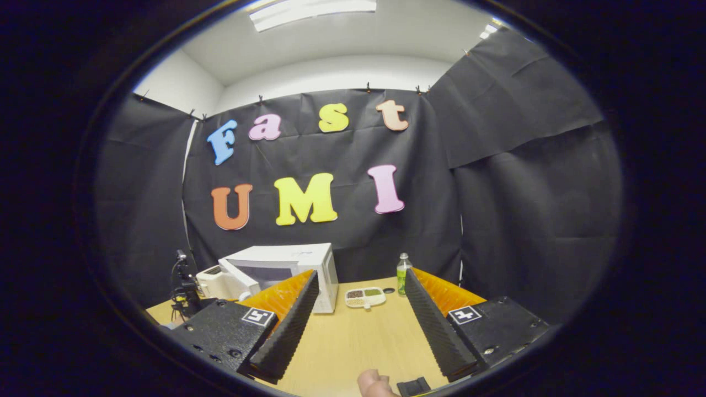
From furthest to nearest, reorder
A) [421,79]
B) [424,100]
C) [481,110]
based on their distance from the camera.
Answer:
[421,79] > [424,100] > [481,110]

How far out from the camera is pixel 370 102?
104.5 centimetres

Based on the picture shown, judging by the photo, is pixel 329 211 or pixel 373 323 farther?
pixel 329 211

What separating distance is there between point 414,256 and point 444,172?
60.8cm

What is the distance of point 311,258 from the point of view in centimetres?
56.0

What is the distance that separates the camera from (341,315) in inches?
19.67

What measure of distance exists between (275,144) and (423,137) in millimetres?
937

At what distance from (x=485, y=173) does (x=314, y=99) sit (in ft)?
3.79

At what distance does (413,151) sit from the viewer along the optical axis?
994 mm

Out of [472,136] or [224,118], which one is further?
[224,118]

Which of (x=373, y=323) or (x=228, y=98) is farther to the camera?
(x=228, y=98)

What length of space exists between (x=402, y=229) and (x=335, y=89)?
117.7 centimetres

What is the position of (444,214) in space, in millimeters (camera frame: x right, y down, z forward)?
(542, 86, 972)

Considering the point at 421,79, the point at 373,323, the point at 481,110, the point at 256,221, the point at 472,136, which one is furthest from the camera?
the point at 421,79

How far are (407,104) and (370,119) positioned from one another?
334mm

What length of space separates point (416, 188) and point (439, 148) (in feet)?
1.16

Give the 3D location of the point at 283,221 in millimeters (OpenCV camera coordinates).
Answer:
(-392, 124, 923)

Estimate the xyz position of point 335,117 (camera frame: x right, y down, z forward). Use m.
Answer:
(-0.124, -0.607, 1.007)

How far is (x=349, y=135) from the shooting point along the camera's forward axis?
1014mm

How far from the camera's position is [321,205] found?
0.96 m

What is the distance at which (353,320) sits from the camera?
0.46 metres

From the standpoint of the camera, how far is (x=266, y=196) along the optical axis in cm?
93.0

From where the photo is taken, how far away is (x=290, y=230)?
0.92 m
